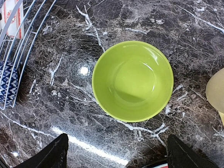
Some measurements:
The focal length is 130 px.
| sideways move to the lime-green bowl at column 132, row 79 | Right: 0.9 inches. |
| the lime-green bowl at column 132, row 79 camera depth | 8.4 inches. |
